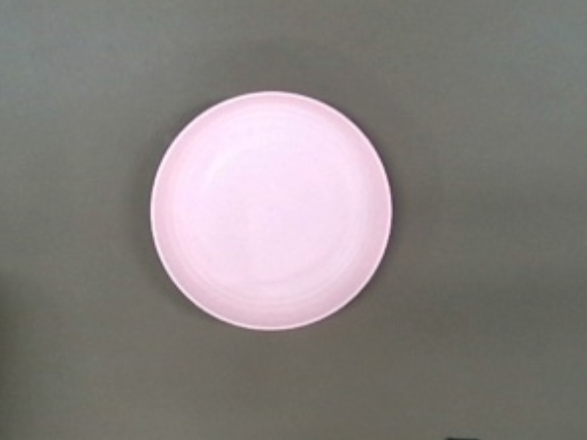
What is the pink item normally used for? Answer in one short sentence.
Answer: It is a plate, normally used for serving or holding food.
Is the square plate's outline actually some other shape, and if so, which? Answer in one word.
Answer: Round
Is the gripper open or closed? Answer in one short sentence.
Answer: I can't tell, because the gripper's fingers can't be made out in this photo.
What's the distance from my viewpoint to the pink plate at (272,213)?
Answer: 65.2cm
